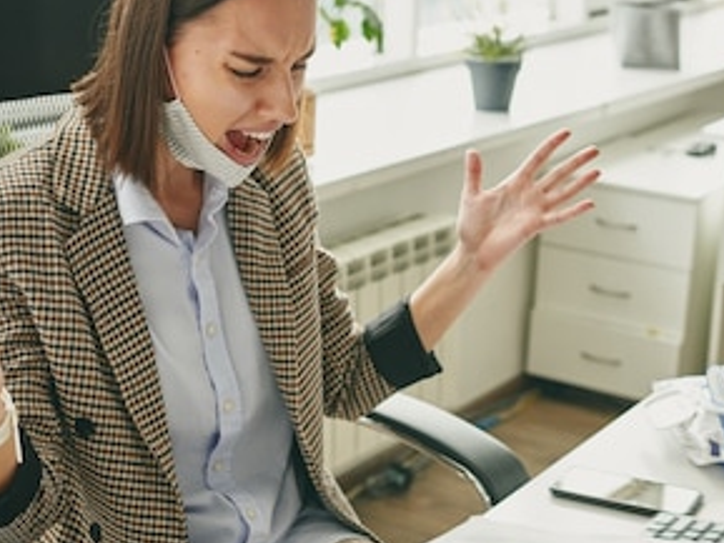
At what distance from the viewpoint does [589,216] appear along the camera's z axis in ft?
12.5

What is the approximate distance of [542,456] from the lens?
366 cm

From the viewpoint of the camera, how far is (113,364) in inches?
64.1

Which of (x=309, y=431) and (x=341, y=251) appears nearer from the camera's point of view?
(x=309, y=431)

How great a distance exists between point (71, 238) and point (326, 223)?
167 cm

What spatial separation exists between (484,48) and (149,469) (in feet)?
7.41

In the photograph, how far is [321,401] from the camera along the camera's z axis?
6.12 feet

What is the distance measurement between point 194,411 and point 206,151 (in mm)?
288

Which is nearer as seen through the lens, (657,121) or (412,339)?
(412,339)

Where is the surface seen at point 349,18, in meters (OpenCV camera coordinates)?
(-0.03, -0.66, 4.10)

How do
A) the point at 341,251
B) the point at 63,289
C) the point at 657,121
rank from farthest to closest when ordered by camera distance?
1. the point at 657,121
2. the point at 341,251
3. the point at 63,289

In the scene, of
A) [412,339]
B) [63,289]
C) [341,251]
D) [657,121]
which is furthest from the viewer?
[657,121]

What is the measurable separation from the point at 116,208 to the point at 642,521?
26.0 inches

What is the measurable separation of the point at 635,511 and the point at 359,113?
2.13 metres

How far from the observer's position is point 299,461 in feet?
6.03

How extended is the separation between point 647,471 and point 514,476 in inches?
6.5

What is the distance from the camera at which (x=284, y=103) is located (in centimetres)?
171

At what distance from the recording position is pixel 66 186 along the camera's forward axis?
5.44ft

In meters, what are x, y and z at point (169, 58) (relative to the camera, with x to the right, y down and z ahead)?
(-0.21, -0.23, 1.68)

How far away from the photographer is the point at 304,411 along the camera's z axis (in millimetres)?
1803

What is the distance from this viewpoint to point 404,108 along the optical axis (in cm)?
376

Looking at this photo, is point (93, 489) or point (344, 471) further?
point (344, 471)

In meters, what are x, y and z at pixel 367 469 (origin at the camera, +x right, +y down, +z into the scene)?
(0.01, 0.44, 3.46)
